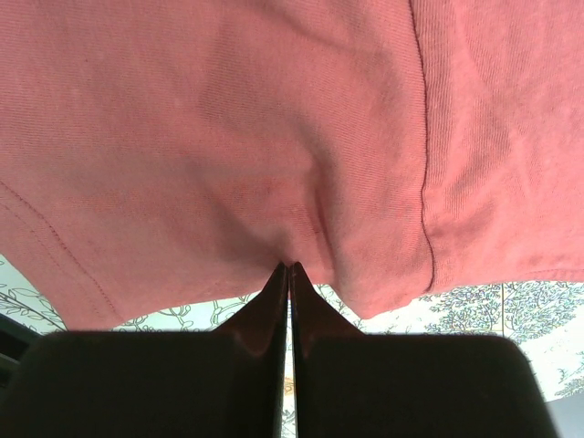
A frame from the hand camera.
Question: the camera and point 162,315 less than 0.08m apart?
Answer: no

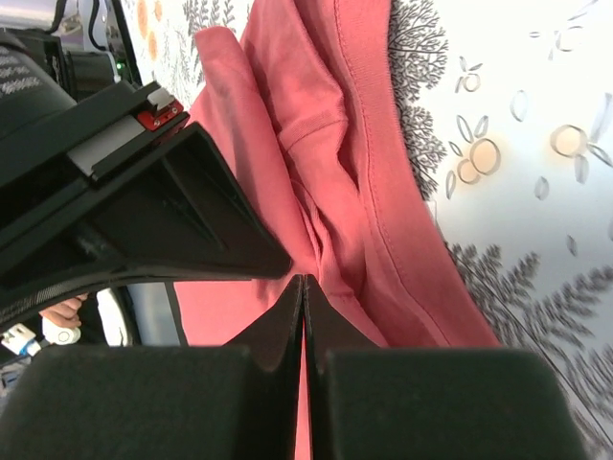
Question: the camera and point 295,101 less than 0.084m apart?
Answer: no

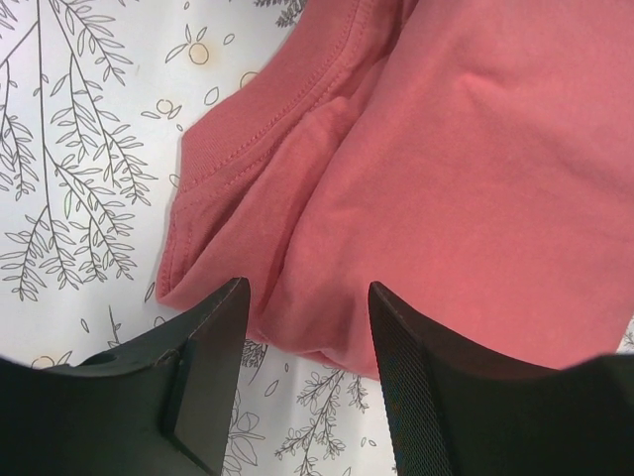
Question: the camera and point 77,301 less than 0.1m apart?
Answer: no

